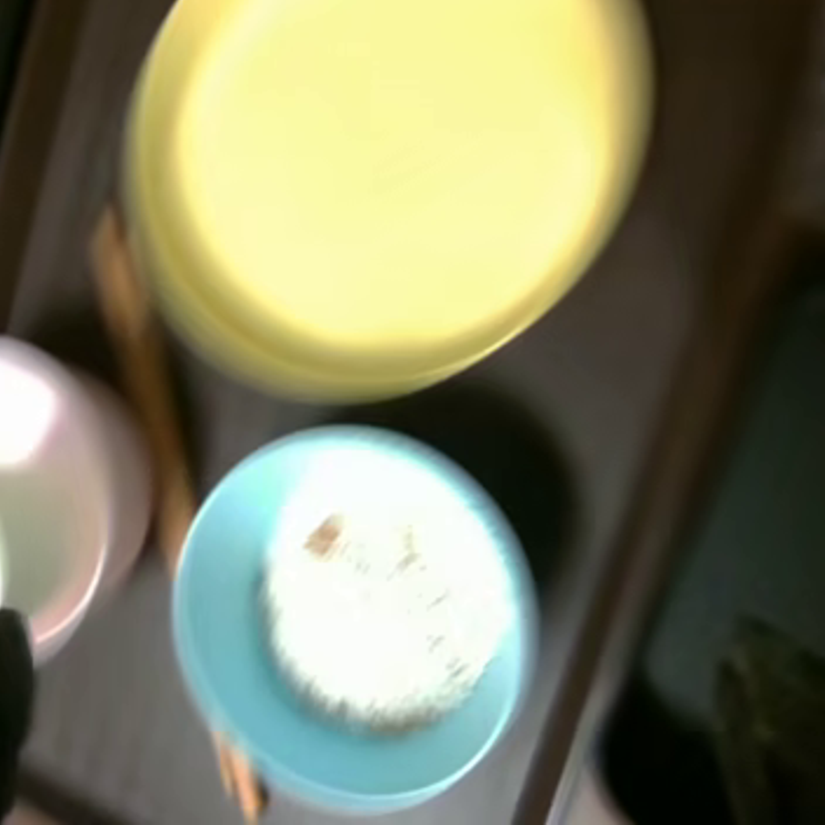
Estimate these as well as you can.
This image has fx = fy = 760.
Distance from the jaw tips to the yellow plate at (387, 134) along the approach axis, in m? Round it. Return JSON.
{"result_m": 0.22}
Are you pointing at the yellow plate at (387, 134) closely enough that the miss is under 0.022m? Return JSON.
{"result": false}
